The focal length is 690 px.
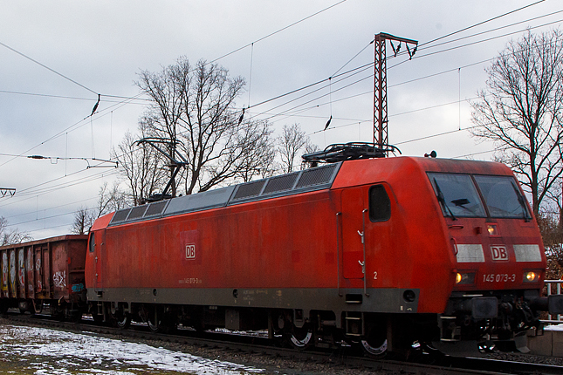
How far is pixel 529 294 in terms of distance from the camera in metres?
11.7

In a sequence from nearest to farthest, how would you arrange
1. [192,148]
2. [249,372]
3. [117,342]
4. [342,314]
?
[249,372] < [342,314] < [117,342] < [192,148]

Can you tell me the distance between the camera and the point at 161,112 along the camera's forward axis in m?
42.8

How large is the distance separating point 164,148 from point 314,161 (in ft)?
92.9

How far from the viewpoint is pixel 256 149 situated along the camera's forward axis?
42603mm

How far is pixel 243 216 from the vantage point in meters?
14.4

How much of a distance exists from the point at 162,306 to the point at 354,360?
282 inches

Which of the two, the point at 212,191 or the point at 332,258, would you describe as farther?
the point at 212,191

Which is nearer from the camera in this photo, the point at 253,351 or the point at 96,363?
the point at 96,363

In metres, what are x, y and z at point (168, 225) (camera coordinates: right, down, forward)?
(-2.79, 0.93, 16.78)

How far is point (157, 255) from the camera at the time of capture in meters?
17.1

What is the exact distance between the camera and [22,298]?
25854mm

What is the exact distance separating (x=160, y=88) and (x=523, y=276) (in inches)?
1345

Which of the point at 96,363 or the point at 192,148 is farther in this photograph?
the point at 192,148

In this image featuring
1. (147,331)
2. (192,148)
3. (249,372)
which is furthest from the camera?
(192,148)

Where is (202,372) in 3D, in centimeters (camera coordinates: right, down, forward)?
(-119, 284, 1035)

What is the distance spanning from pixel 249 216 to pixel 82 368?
495 cm

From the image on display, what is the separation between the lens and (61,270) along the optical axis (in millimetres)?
22706

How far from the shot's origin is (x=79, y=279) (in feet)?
73.5

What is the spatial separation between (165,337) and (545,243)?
19487 millimetres

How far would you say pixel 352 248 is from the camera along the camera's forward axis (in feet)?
38.8

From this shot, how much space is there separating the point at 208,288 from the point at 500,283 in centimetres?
636

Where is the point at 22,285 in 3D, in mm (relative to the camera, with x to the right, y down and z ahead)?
(-10084, 3794, 25581)
